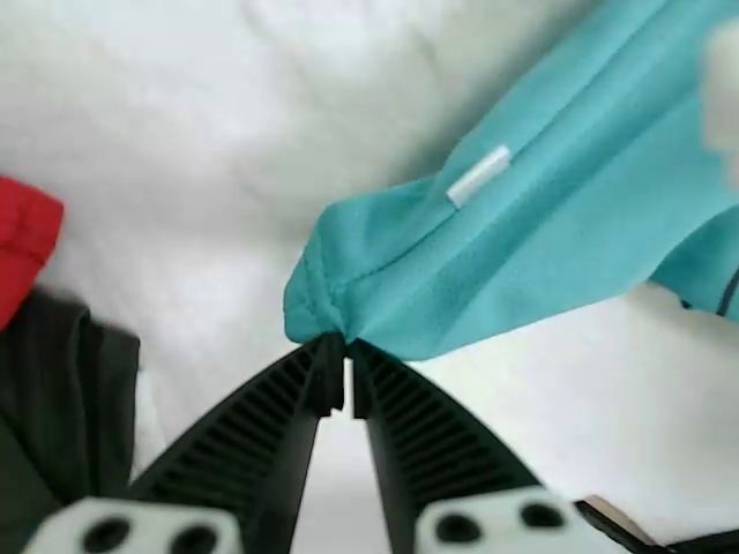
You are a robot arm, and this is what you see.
When the red shirt at (24, 242) and the black garment at (59, 403) are compared by distance to the camera, the closer is the red shirt.
Between the point at (667, 411) and the point at (462, 47), the one lying at greater depth is the point at (667, 411).
The distance separating the black garment at (59, 403) and the red shirt at (24, 242) is roughly 53 mm.
Measured from the camera, the teal shirt at (521, 242) is 148 mm away.
The real-world distance between the point at (67, 386) and the point at (728, 461) is approximately 258 mm.
The camera's distance to the point at (680, 301) comes out to 180 mm.
The point at (728, 461) is at a depth of 224 mm.
Of the point at (664, 462) and the point at (494, 506), the one with the larger depth is the point at (664, 462).
